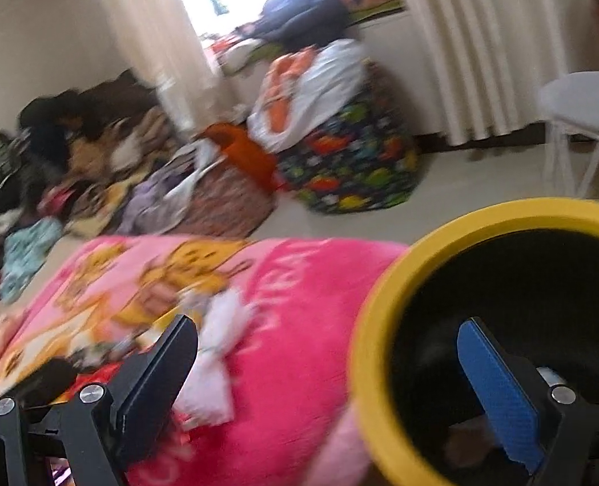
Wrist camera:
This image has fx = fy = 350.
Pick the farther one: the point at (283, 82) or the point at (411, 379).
the point at (283, 82)
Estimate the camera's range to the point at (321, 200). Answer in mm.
1328 mm
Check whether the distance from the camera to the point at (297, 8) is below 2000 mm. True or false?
true
